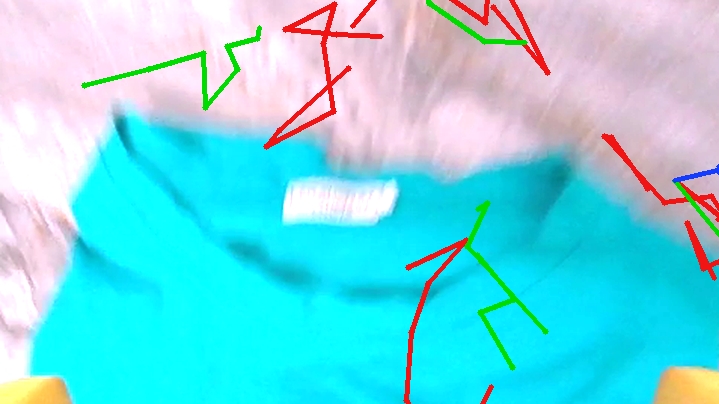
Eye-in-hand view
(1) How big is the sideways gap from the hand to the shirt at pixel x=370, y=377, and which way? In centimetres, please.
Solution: Right by 0.4 centimeters
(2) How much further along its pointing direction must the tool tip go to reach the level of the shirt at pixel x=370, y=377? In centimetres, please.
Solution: 11.4 centimeters
